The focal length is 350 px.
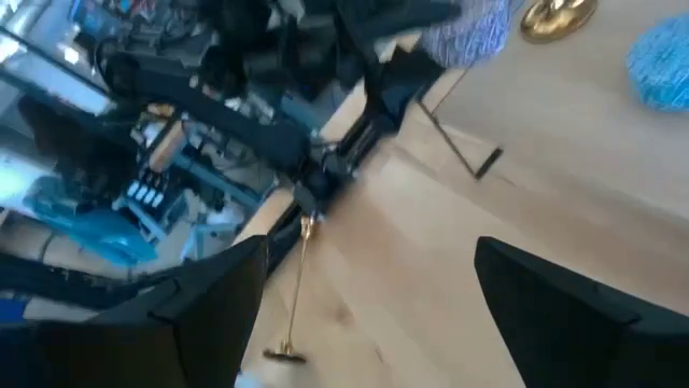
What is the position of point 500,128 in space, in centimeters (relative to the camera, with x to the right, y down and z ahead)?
(15.0, -6.0, 33.4)

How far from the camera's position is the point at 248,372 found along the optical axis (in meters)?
0.603

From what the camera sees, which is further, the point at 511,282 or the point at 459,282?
the point at 459,282

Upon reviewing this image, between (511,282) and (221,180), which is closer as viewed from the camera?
(511,282)

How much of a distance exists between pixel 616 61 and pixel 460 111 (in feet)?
0.445

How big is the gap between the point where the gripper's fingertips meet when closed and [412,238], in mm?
423

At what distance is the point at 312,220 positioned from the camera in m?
0.662

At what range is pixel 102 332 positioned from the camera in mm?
44

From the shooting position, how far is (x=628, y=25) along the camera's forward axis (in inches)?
11.81

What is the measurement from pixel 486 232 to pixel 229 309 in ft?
1.398

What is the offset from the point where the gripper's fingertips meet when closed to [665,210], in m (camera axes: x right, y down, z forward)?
(0.198, -0.006, 0.115)

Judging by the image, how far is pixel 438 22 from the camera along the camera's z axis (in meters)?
0.266

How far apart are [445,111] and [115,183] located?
184.6 centimetres

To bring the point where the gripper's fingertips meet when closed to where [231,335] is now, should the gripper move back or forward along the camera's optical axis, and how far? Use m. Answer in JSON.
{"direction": "back", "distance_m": 0.028}

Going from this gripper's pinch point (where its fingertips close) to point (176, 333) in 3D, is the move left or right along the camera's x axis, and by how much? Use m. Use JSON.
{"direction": "left", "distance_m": 0.039}

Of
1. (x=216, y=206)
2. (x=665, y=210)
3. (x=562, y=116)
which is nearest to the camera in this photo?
(x=665, y=210)

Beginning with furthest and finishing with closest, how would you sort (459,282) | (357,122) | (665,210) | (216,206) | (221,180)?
1. (216,206)
2. (221,180)
3. (357,122)
4. (459,282)
5. (665,210)

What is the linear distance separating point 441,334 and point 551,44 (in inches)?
13.35

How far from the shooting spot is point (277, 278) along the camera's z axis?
673 mm

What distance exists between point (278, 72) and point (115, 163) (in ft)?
5.733

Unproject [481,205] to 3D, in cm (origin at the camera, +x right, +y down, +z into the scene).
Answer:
(18.7, 1.8, 47.2)

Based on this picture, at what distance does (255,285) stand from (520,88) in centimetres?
33.9

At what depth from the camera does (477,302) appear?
41.5 centimetres

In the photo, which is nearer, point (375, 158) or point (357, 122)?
point (375, 158)

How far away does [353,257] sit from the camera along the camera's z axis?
1.886 ft

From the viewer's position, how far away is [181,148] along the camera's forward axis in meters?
1.715

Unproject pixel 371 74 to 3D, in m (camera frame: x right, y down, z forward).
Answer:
(0.027, -0.108, 0.323)
